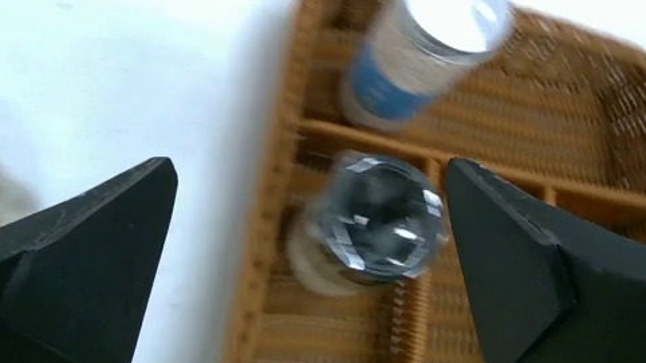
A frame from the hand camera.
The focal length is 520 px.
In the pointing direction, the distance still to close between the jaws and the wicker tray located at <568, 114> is 0.19 metres.
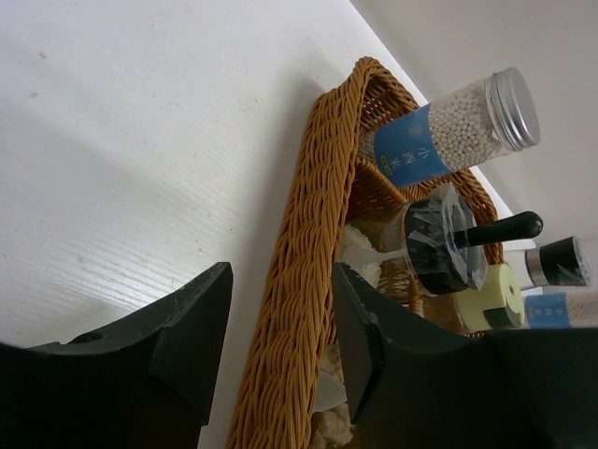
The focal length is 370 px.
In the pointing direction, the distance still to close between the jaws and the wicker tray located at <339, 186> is 0.09 metres.
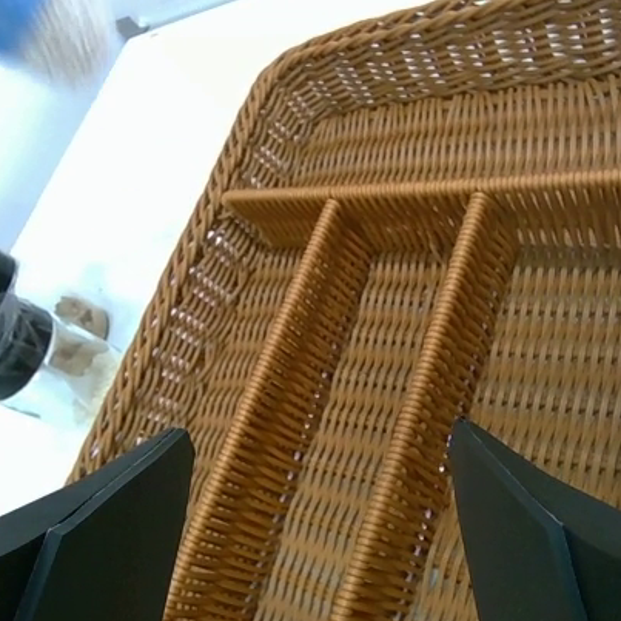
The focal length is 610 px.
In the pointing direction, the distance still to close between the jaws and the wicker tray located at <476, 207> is 0.14 metres.
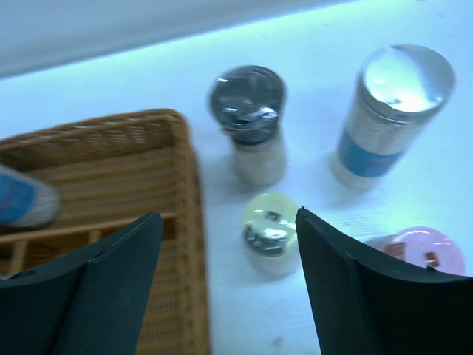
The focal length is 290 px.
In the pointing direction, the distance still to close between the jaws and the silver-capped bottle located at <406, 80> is 0.09 metres.
